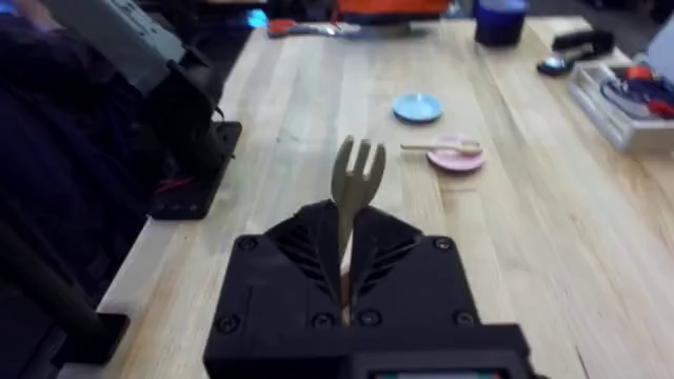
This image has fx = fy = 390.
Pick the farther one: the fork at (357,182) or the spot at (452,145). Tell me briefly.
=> The spot at (452,145), I'd say.
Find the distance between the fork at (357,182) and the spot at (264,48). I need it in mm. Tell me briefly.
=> ~723 millimetres
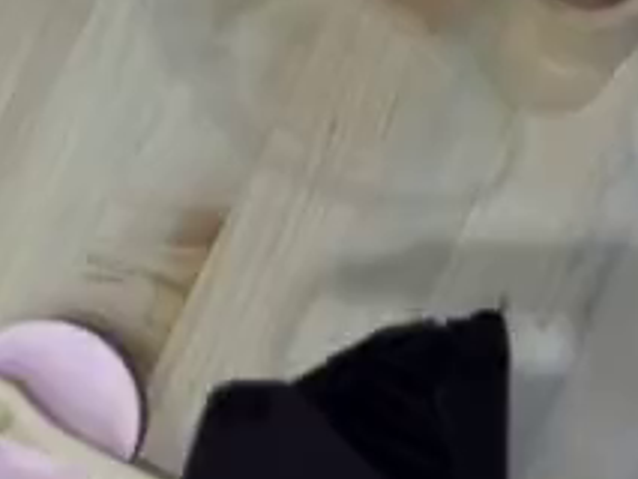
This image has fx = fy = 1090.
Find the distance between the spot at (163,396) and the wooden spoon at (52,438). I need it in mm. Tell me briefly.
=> ~45 millimetres
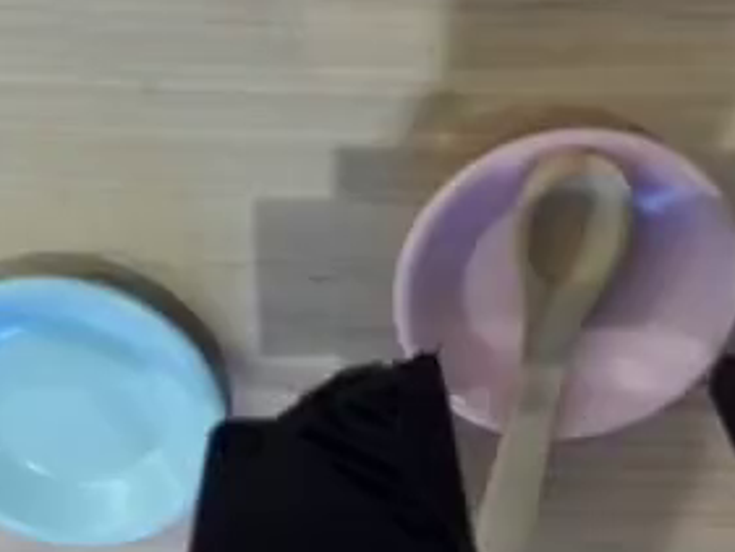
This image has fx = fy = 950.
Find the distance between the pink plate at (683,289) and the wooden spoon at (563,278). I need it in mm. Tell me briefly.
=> ~31 millimetres
